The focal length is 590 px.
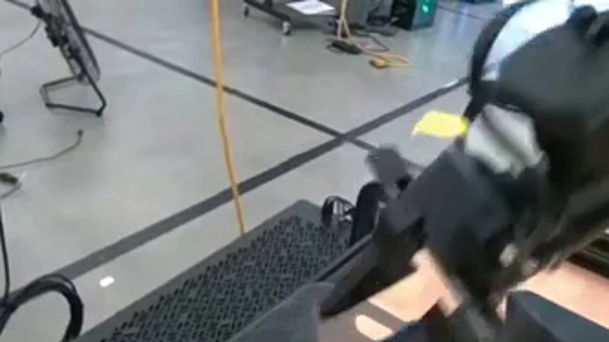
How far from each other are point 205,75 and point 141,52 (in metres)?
0.525

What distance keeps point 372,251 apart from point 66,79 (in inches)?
124.49

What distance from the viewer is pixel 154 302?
0.945 metres

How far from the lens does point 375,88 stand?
3730 mm

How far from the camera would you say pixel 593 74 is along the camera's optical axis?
27.1 centimetres

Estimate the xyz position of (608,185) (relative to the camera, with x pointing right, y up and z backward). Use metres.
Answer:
(0.163, -0.008, -0.304)

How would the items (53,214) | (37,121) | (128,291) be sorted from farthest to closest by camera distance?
1. (37,121)
2. (53,214)
3. (128,291)

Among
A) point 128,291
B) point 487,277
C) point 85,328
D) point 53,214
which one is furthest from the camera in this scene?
point 53,214

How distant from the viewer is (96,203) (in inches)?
88.43

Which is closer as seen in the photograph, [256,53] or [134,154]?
[134,154]

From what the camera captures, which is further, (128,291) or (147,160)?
(147,160)

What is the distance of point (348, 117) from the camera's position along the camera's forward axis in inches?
128.29

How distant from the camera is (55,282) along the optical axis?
1.432 m

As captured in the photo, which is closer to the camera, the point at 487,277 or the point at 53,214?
the point at 487,277

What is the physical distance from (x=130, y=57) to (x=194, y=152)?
1254mm

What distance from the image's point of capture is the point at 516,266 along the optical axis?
31.3 cm

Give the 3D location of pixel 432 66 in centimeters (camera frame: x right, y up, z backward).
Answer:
(94.4, 76.2, -433.2)

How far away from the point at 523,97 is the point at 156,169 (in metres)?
2.353

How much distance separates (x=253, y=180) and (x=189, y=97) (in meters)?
0.905

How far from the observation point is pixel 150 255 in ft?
6.589

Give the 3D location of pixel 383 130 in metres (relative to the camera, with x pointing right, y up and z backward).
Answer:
(0.424, 0.212, -3.158)

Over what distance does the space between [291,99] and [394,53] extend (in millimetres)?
1377

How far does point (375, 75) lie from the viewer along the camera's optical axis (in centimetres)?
395.4
